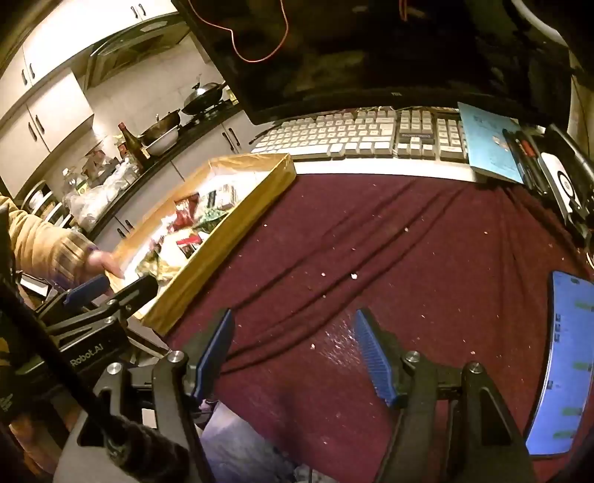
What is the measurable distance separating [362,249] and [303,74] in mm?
367

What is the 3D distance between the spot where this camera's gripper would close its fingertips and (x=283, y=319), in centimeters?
6.7

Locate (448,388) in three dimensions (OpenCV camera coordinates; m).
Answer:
(0.057, 0.050, 0.059)

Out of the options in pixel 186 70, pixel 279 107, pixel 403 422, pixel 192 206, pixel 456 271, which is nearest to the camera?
pixel 403 422

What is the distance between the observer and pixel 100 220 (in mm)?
716

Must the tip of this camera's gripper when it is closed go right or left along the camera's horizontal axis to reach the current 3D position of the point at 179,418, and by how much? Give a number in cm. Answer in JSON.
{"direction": "left", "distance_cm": 3.3}

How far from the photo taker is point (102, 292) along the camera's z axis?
0.165 m

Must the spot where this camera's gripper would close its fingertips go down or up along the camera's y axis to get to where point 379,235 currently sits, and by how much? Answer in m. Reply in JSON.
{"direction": "up", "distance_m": 0.052}

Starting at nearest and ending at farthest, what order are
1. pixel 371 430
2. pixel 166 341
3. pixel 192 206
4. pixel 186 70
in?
pixel 371 430, pixel 166 341, pixel 192 206, pixel 186 70

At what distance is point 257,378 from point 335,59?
0.469 metres

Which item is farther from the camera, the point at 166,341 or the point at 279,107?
the point at 279,107

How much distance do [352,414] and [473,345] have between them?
0.098m

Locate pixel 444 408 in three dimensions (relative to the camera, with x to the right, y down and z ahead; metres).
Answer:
(0.098, 0.102, 0.099)

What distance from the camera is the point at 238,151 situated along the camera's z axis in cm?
122.8

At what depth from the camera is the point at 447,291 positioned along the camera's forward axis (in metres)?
0.151

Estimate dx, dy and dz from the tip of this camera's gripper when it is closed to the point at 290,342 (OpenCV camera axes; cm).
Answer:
(-0.4, 3.6, 4.6)

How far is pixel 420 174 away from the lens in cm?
25.3

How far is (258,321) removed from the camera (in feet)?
0.652

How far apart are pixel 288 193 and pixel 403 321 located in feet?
0.787

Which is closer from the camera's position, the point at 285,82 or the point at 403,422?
the point at 403,422

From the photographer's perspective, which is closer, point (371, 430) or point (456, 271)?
point (371, 430)

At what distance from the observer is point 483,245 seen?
0.159 metres

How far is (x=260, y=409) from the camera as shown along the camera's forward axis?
5.62 inches

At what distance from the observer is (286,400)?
143mm

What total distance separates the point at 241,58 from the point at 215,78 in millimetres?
1521

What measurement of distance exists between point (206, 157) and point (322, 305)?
1.154 meters

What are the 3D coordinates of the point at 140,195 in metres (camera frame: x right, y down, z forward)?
(-0.700, -0.253, 0.850)
